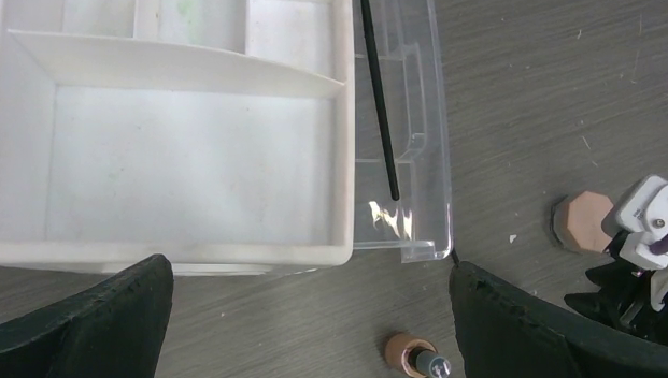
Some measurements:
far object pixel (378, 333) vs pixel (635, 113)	Pixel (635, 113)
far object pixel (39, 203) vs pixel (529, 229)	Pixel (529, 229)
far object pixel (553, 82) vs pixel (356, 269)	Pixel (553, 82)
